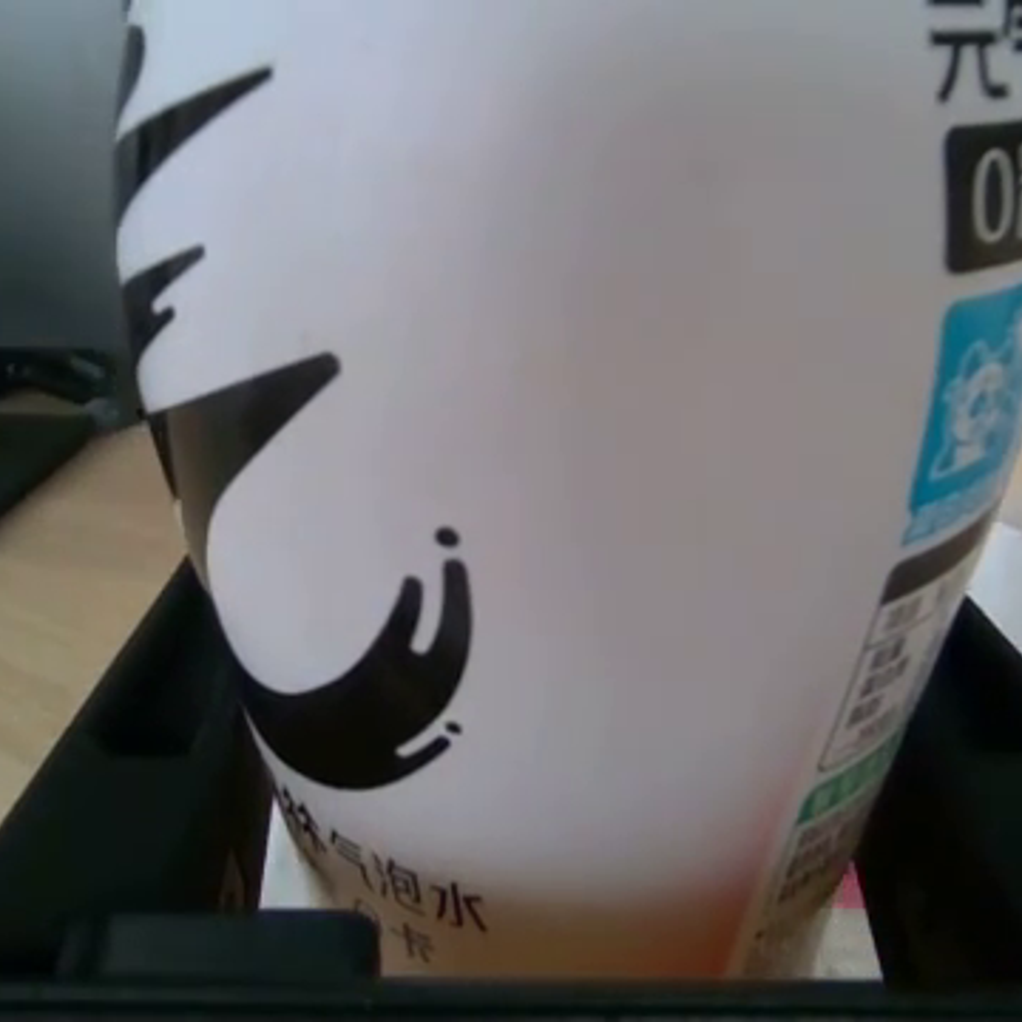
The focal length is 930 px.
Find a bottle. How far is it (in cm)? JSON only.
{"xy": [597, 265], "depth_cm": 5.2}
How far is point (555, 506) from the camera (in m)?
0.059
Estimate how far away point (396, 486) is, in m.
0.060
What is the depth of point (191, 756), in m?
0.080
